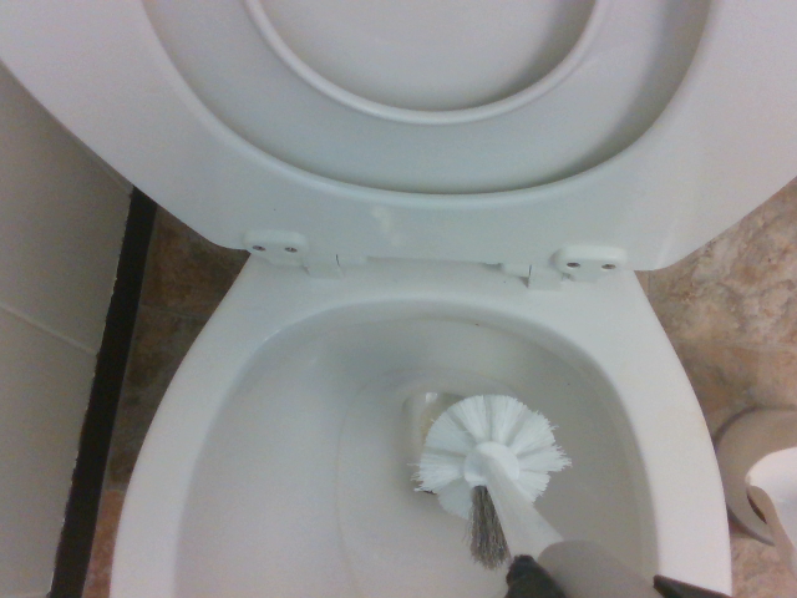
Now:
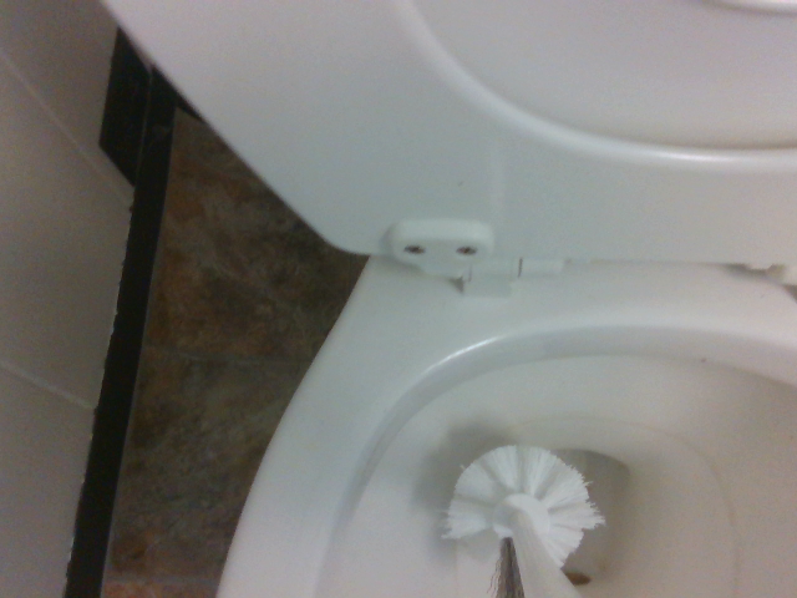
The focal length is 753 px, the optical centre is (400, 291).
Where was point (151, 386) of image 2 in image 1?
[144, 338]
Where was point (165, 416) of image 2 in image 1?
[154, 362]
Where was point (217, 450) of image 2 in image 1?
hidden
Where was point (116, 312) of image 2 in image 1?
[119, 278]
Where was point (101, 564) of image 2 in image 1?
[101, 473]
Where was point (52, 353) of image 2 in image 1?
[65, 307]
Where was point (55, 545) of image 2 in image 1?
[64, 453]
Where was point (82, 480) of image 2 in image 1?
[88, 407]
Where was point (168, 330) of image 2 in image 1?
[160, 294]
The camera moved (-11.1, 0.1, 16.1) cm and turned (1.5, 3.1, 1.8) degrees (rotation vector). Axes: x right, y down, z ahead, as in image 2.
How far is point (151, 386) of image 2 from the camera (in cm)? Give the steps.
Same point in image 1: (144, 338)
Lens distortion: small
Without the rotation = (144, 338) rotated by (-1.5, -3.1, -1.8) degrees = (99, 368)
Disparity in x = 99 − 151 = -52 px
Pixels from centre = 99 − 400 = -301 px
Depth = (focal length × move right − pixels from centre × move ahead) ÷ disparity = (753 × (-11.1) − (-301) × 16.1) ÷ (-52) = (-8358.3 − (-4846.1)) ÷ (-52) = -3512.2 ÷ (-52) = 67.5 cm
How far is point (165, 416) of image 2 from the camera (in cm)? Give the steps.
Same point in image 1: (154, 362)
Lens distortion: small
Without the rotation = (154, 362) rotated by (-1.5, -3.1, -1.8) degrees = (110, 392)
Disparity in x = 110 − 165 = -55 px
Pixels from centre = 110 − 400 = -290 px
Depth = (focal length × move right − pixels from centre × move ahead) ÷ disparity = (753 × (-11.1) − (-290) × 16.1) ÷ (-55) = (-8358.3 − (-4669)) ÷ (-55) = -3689.3 ÷ (-55) = 67.1 cm
